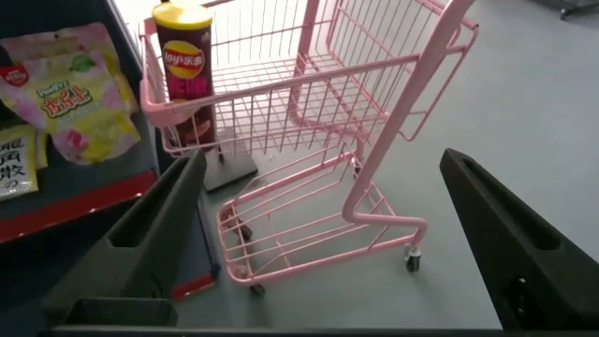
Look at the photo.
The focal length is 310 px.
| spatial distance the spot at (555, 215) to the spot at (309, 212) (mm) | 903 |
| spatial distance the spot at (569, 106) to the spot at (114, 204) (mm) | 1998 |
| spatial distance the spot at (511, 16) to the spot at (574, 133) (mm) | 1261 |
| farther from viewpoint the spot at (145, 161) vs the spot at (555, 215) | spot at (555, 215) |
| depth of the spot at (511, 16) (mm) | 2225 |
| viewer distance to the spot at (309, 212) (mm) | 1152 |
